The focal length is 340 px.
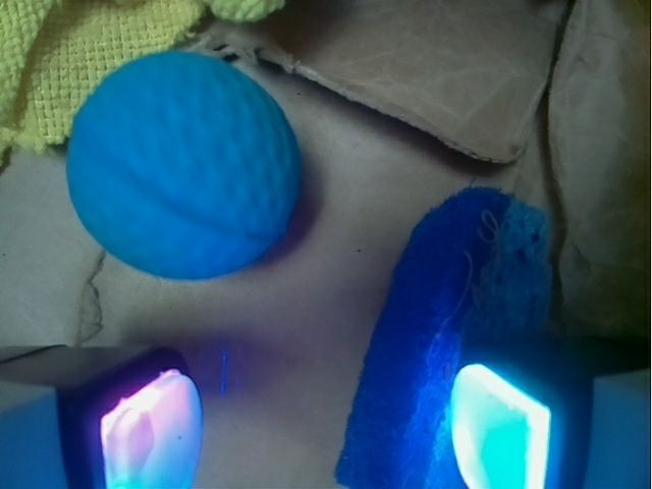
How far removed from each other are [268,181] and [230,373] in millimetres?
47

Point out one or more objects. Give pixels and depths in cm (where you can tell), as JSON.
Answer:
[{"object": "blue sponge", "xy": [458, 317]}, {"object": "ball", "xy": [183, 163], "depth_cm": 5.5}]

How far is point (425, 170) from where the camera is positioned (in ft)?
0.26

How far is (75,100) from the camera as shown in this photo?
0.234 ft

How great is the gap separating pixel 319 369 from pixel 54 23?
98 mm

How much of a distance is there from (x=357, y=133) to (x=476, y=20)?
1.66 inches

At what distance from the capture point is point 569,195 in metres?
0.07

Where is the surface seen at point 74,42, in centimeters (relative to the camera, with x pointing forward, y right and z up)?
(6.9, -5.2, 4.6)

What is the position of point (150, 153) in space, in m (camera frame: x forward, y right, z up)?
(0.054, -0.026, 0.016)

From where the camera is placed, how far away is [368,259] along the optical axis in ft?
0.26

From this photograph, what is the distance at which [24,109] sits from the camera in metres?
0.07

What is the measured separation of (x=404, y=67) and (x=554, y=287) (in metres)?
0.06

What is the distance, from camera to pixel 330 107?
3.18 inches

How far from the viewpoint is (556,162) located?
77mm

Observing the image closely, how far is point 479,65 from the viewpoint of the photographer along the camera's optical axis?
7.6 cm
